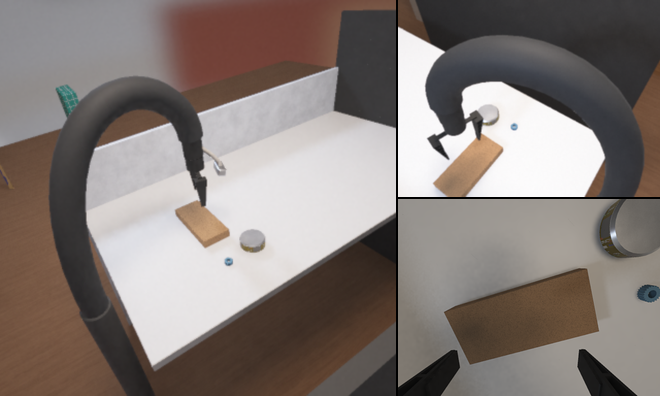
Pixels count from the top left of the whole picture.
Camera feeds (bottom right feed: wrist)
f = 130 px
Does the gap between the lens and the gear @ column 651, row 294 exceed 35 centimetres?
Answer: No
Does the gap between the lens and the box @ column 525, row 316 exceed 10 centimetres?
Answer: Yes
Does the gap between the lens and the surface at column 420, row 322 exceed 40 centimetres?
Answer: No
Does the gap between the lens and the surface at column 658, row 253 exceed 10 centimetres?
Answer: Yes
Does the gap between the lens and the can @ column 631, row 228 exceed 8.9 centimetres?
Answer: Yes
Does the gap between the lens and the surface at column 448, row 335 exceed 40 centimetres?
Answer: No
